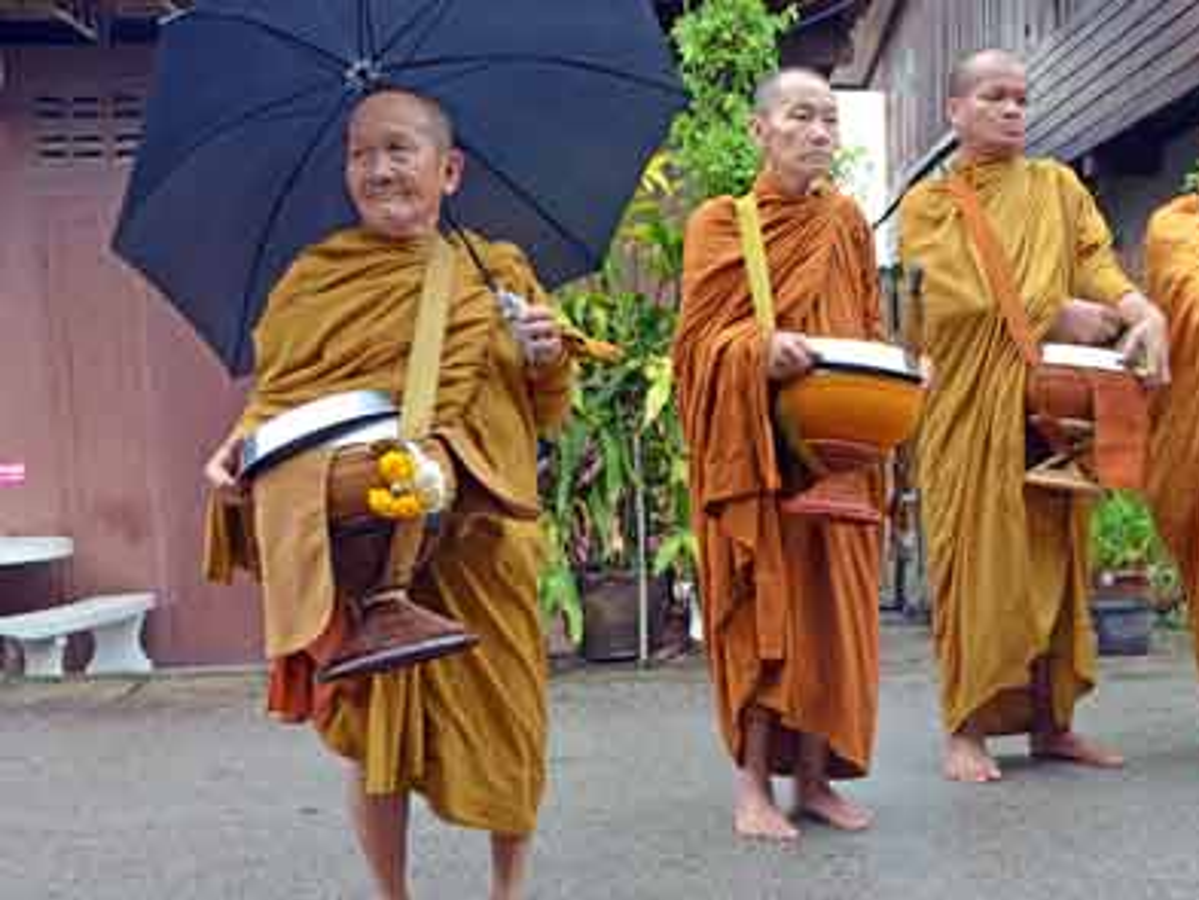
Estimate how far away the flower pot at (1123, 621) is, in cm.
646.1
